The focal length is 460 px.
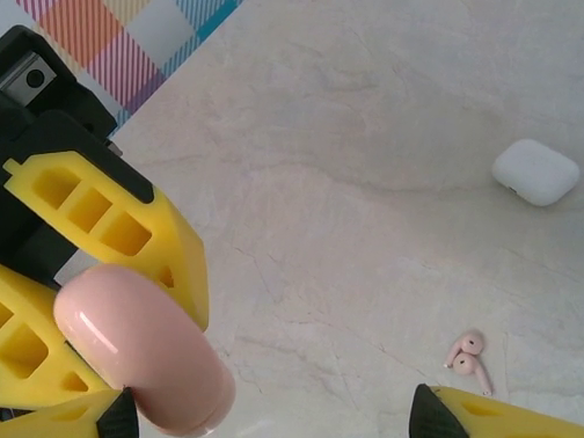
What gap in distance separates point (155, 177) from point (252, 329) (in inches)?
10.77

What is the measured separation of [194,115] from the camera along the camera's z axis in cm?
63.1

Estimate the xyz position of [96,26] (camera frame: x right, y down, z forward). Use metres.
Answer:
(-0.286, -0.282, 0.660)

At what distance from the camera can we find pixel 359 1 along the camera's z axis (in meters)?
0.604

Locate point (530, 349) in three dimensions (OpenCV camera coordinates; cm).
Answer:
(17.1, 9.4, 33.1)

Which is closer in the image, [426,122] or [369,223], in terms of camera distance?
[369,223]

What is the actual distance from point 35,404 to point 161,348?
0.128 ft

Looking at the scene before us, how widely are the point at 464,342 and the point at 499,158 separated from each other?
0.523 feet

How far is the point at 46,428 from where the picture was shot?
6.9 cm

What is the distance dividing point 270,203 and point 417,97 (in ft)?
0.619

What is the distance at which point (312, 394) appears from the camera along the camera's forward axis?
1.233 ft

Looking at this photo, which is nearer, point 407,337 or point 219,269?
point 407,337

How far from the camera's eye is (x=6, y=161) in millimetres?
117

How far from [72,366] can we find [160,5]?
2.356 feet

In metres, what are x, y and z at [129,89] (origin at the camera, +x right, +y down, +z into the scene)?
(-0.266, -0.211, 0.738)

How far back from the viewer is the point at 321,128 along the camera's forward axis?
0.521 meters

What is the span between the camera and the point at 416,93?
49.0 cm

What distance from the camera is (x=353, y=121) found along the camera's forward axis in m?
0.507

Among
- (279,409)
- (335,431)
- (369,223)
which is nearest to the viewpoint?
(335,431)

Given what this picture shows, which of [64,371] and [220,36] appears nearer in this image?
[64,371]

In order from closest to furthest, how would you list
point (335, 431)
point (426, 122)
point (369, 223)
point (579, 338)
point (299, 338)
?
point (579, 338)
point (335, 431)
point (299, 338)
point (369, 223)
point (426, 122)

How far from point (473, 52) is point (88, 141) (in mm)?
463

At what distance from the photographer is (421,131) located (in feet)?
1.521
